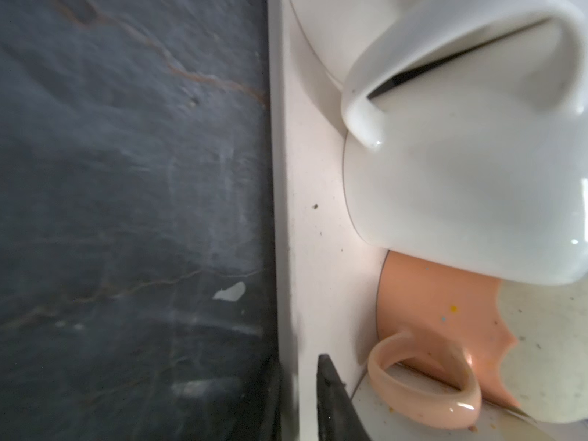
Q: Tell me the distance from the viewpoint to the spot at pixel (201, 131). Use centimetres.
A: 7.5 centimetres
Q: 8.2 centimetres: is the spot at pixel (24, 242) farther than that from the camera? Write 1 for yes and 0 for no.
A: 0
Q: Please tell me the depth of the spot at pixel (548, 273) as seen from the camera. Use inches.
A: 3.1 inches
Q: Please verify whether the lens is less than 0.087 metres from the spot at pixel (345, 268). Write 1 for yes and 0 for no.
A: 0
